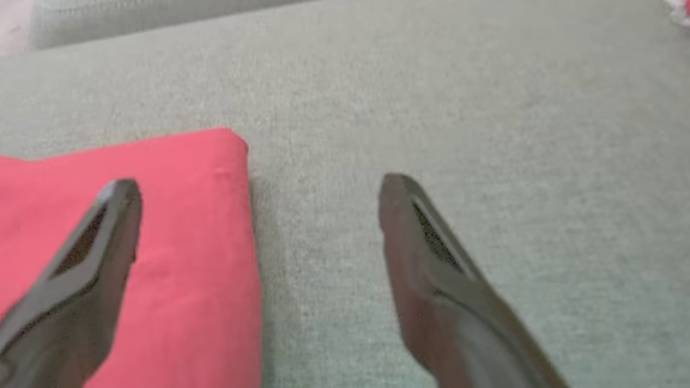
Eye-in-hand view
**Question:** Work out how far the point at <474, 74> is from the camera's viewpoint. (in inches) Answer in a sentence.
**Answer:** It's roughly 10.4 inches from the lens.

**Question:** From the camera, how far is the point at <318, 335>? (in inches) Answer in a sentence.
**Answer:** Its depth is about 6.7 inches.

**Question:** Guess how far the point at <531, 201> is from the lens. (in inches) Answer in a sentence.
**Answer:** It's about 8.0 inches away.

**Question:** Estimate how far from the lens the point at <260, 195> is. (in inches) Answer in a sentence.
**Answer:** Its depth is about 8.4 inches.

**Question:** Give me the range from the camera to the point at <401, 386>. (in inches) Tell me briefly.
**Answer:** About 6.3 inches.

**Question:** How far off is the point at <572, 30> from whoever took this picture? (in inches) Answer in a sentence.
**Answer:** I'd say 11.3 inches.

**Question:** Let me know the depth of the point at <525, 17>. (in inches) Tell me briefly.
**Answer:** 12.0 inches or so.

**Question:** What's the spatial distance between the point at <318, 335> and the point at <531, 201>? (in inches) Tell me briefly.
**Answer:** About 3.3 inches, straight-line.

